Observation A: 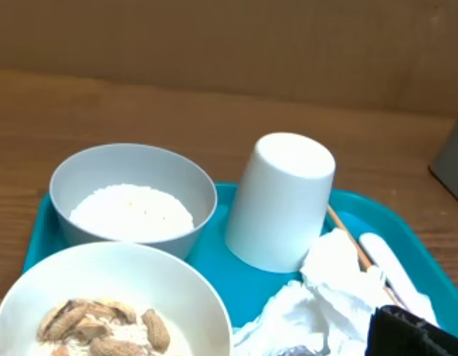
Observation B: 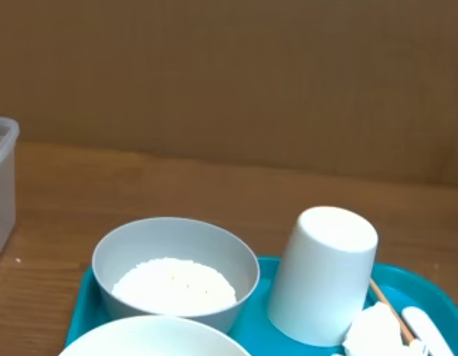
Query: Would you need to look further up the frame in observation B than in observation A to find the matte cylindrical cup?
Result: no
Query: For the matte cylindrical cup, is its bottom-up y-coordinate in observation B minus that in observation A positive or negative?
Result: negative
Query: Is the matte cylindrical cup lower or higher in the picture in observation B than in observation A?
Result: lower
